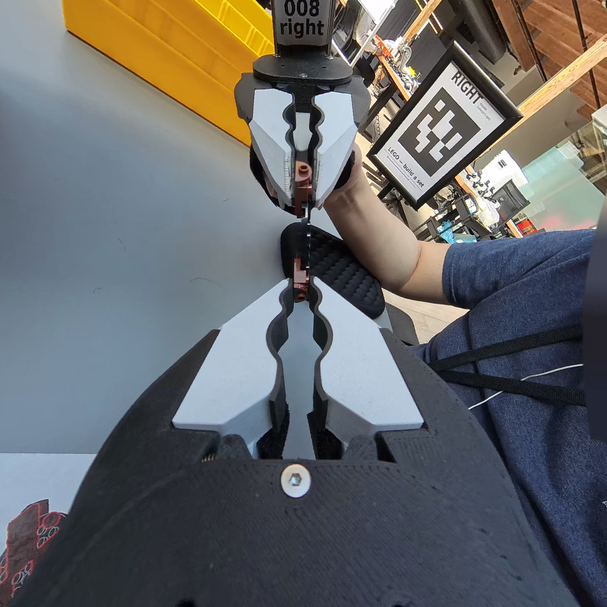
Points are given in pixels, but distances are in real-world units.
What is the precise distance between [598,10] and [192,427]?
701.3cm

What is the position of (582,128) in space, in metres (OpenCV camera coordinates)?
(5.048, -3.160, 4.608)

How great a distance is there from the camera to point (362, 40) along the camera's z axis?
3025 mm

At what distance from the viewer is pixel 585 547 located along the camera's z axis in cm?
21.0

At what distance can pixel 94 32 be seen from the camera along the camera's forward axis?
270 mm

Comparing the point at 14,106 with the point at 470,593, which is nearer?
the point at 470,593

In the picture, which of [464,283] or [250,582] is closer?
[250,582]

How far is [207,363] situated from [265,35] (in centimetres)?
56.9

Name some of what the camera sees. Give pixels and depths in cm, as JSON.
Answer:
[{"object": "grey table", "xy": [98, 229], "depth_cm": 19.9}, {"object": "framed marker sign", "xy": [443, 131], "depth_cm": 69.9}, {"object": "small lego assembly", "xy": [303, 243], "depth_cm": 13.0}, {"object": "yellow bin", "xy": [184, 59], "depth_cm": 29.2}]

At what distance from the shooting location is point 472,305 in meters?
0.371

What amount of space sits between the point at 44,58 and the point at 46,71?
18 millimetres

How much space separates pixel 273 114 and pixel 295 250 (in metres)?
0.165

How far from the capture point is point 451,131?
27.17 inches

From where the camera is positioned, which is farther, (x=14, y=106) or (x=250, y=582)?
(x=14, y=106)

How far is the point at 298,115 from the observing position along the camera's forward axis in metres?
0.196

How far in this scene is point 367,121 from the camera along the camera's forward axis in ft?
11.489

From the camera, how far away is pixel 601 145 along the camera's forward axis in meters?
4.304

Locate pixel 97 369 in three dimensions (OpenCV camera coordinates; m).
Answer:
(-0.130, 0.042, 0.161)
